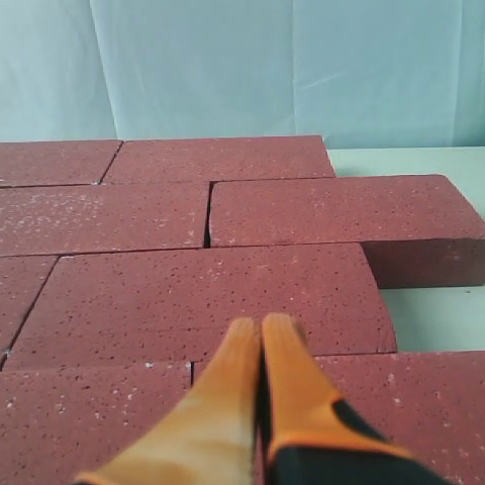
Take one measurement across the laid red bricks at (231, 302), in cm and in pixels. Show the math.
Physical size ≈ 23.6 cm
Endpoints: (31, 312), (380, 296)
Size in pixels = √((380 - 31)² + (312 - 296)²) = 349 px
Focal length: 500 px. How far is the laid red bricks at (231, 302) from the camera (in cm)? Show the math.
Distance from the camera = focal length × physical size / size in pixels = 500 × 23.6 / 349 = 33.8 cm
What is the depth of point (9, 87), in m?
0.666
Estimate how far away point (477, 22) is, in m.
0.610
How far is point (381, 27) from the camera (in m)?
0.615
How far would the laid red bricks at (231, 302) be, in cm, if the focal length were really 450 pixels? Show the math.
Distance from the camera = focal length × physical size / size in pixels = 450 × 23.6 / 349 = 30.4 cm
